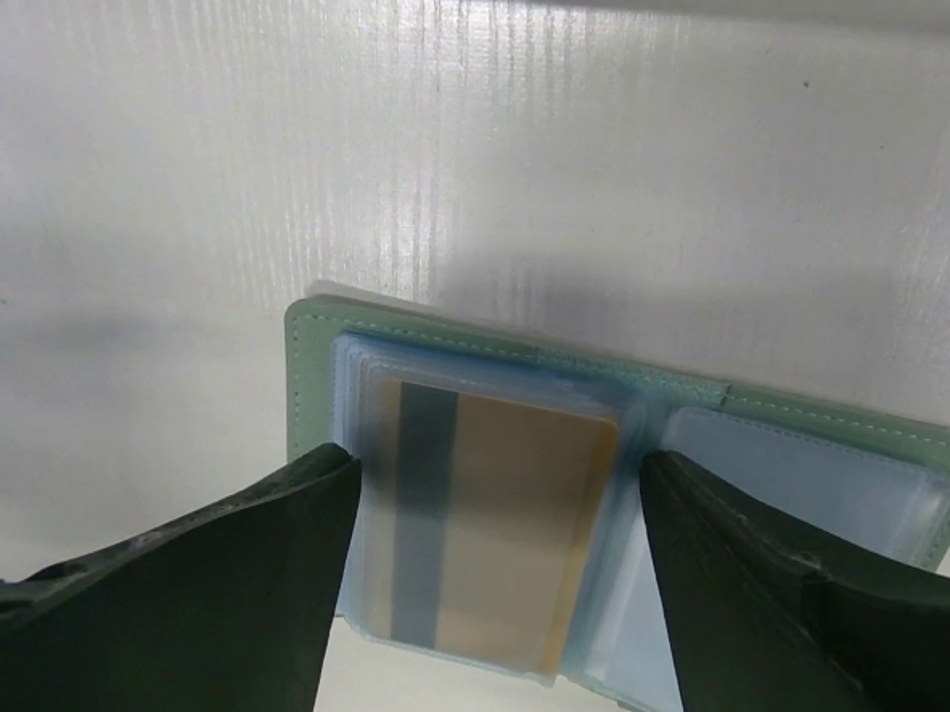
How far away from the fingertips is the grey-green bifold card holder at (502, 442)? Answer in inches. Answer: 0.2 in
